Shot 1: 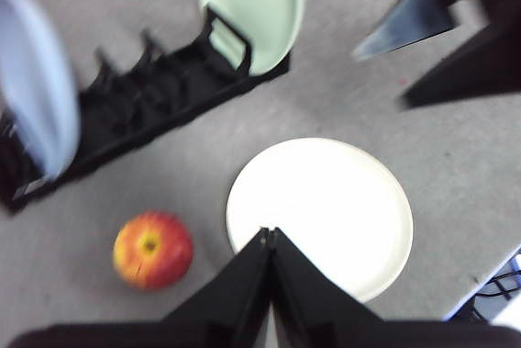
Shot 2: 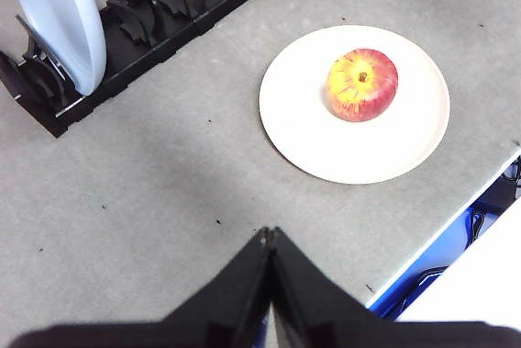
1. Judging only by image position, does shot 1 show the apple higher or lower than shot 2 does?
Lower.
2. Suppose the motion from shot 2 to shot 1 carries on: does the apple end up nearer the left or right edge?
Left.
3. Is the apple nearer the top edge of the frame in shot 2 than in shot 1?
Yes.
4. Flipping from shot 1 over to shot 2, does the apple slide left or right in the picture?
Right.
